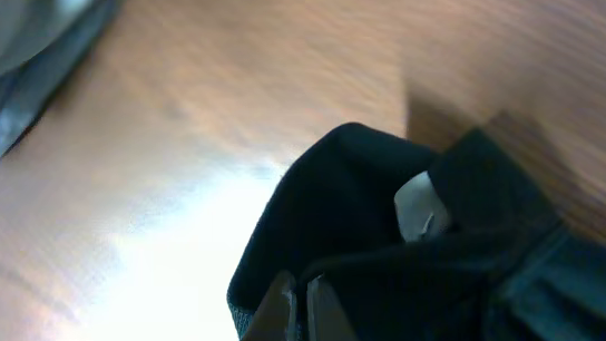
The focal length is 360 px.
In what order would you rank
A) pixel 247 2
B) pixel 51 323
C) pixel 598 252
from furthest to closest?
1. pixel 51 323
2. pixel 247 2
3. pixel 598 252

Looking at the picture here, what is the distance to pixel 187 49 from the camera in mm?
251

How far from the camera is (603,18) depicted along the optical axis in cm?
19.0

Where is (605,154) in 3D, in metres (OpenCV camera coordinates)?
(0.162, -0.009, 0.192)

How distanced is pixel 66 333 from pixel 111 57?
218 millimetres

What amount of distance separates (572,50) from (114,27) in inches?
11.78

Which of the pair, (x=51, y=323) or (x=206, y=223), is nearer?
(x=206, y=223)

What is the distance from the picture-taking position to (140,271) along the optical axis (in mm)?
265

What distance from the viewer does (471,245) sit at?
0.599 ft

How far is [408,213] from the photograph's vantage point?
20.3 cm

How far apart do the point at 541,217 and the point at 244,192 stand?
0.174 metres

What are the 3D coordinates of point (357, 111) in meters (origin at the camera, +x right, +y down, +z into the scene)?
(0.033, -0.036, 0.224)

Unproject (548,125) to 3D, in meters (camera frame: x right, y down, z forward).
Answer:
(0.136, -0.025, 0.198)

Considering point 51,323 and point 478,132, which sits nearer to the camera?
point 478,132

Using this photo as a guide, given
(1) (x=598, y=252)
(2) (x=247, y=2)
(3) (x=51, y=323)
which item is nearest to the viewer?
(1) (x=598, y=252)

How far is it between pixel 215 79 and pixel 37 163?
16.7cm

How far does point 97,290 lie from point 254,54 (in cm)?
21.3

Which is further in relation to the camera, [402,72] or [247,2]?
[247,2]

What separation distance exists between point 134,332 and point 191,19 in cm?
23.1

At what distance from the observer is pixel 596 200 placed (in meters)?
0.194

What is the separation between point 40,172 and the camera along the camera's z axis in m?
0.285

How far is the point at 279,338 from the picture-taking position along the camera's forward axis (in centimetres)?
6.1

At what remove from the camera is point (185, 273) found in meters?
0.256
